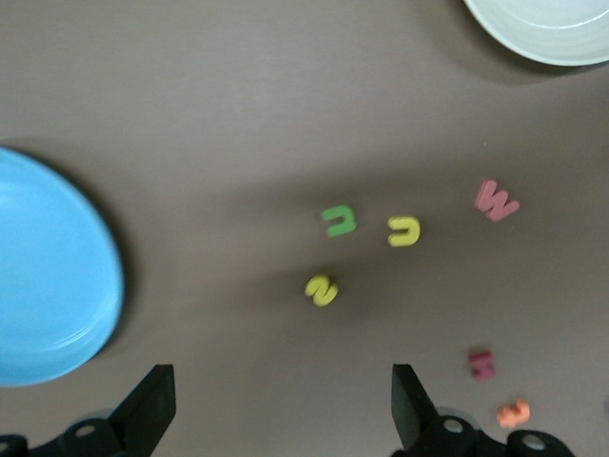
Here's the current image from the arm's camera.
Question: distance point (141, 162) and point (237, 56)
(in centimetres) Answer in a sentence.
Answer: The distance is about 10.9 centimeters.

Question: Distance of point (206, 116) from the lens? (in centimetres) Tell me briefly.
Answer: 27.9 centimeters, roughly.

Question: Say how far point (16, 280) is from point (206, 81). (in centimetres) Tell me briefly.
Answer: Roughly 22.5 centimeters in a straight line.

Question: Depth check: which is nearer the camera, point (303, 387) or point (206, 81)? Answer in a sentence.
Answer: That would be point (206, 81).

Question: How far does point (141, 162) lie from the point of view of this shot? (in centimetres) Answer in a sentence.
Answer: The camera is 28.6 centimeters from point (141, 162).

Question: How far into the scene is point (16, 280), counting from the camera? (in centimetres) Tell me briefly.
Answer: Somewhere near 30.1 centimeters.

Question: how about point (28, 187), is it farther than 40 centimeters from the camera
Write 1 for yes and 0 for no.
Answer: 0

